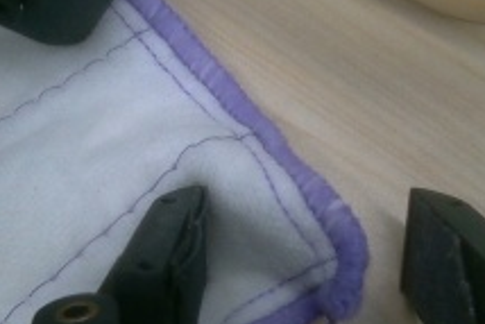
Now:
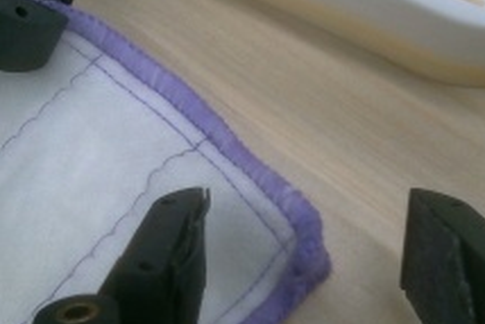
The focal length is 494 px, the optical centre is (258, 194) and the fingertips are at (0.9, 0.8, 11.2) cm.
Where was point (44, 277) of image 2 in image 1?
[46, 253]
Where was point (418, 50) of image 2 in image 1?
out of view
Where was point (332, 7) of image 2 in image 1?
out of view
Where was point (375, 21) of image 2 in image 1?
out of view
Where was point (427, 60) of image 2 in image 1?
out of view
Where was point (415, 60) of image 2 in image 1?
out of view
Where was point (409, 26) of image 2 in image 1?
out of view
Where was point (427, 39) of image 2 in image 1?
out of view
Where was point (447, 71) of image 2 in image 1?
[467, 6]
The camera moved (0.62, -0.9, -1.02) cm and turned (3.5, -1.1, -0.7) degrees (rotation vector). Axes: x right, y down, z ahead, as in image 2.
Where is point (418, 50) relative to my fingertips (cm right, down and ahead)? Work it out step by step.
Match in image 1: out of view, so can't triangulate
Depth: about 13.0 cm
Right of the camera = (x - centre x) * depth / focal length = (418 - 258) * 13.0 / 494 = 4.2 cm
Down from the camera = (y - centre y) * depth / focal length = (50 - 194) * 13.0 / 494 = -3.8 cm
From the fingertips = (right, down, depth) - fingertips = (4.2, -3.8, 13.0) - (0.9, 0.8, 11.2) = (3.3, -4.6, 1.8) cm
Would closing now pinch that exact spot? no
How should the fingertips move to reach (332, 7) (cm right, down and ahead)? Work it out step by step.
Match in image 1: out of view, so can't triangulate
Depth: about 13.6 cm
Right of the camera = (x - centre x) * depth / focal length = (332 - 258) * 13.6 / 494 = 2.0 cm
Down from the camera = (y - centre y) * depth / focal length = (7 - 194) * 13.6 / 494 = -5.1 cm
From the fingertips = (right, down, depth) - fingertips = (2.0, -5.1, 13.6) - (0.9, 0.8, 11.2) = (1.1, -5.9, 2.4) cm
Would closing now pinch that exact spot? no
